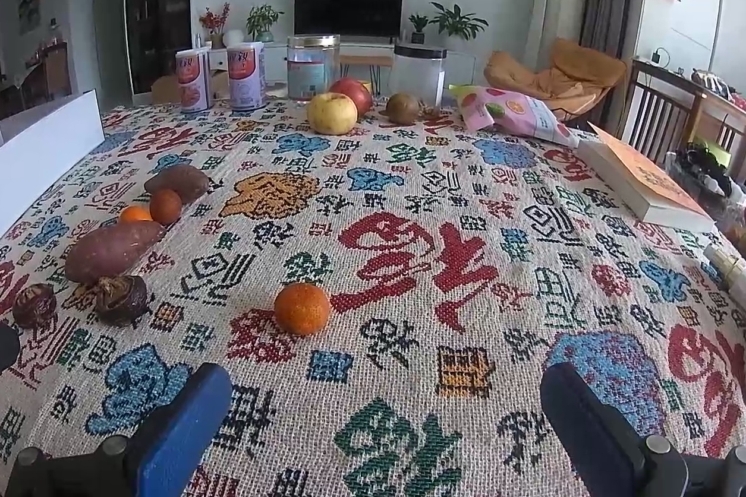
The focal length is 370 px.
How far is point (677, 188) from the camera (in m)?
0.39
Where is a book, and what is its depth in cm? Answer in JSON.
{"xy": [646, 184], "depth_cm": 34.4}
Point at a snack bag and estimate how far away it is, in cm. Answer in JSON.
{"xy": [515, 116], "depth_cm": 49.8}
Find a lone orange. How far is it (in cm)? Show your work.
Position in the image: (302, 307)
Edges: (273, 308), (331, 311)
Span in pixels = sqrt((331 - 273)**2 + (311 - 308)**2) = 58 px
True span ~ 3.3 cm
Distance = focal length * true span / span in pixels = 370 * 3.3 / 58 = 21.1 cm
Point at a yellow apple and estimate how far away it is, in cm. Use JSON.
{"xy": [332, 113], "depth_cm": 44.5}
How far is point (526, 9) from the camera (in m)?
2.29
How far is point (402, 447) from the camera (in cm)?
15.8
